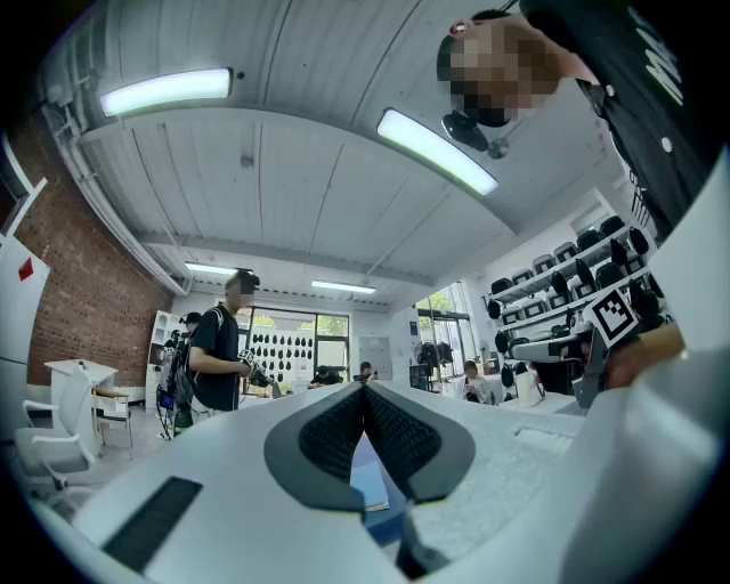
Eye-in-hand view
How far into the scene is the surface at (270, 350), counting from the camera, in m? Roughly is fine. Answer: It's roughly 4.3 m from the lens.
What's the distance from my viewpoint to the surface at (394, 151), in m? Roughly is fine. Answer: About 1.3 m.
Work out how much farther the surface at (448, 309) lies from the camera than the surface at (370, 136) does. Answer in m. Roughly is fine. Answer: The surface at (448, 309) is 5.8 m farther back.
For this image, determine the depth of the surface at (493, 355). Answer in m. Roughly is fine. Answer: The surface at (493, 355) sits about 6.7 m away.
What distance is the surface at (308, 181) from the camera at, in m? Roughly is fine. Answer: Around 1.7 m.
Estimate the camera's range to the surface at (383, 162). Answer in m. Roughly is fine. Answer: I'd say 1.6 m.
